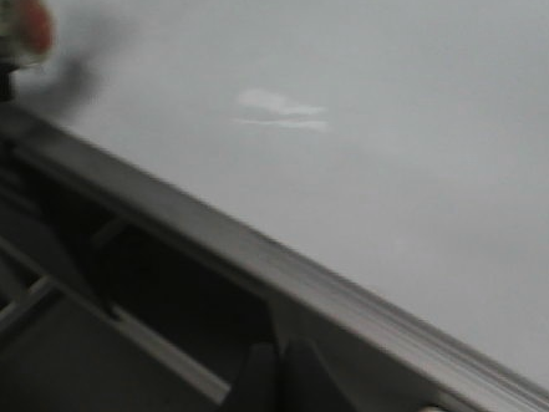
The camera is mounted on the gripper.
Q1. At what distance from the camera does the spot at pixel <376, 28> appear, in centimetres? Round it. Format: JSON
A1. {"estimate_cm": 24}

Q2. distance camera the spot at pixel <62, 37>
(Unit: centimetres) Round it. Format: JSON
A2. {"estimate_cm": 34}

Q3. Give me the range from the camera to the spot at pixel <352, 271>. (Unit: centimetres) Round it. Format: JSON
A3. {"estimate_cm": 25}

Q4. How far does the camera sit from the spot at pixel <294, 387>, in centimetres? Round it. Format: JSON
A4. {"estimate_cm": 9}

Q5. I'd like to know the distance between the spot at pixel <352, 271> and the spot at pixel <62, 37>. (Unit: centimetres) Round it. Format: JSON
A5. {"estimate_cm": 21}

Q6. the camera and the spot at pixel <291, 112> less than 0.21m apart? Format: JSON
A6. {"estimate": false}

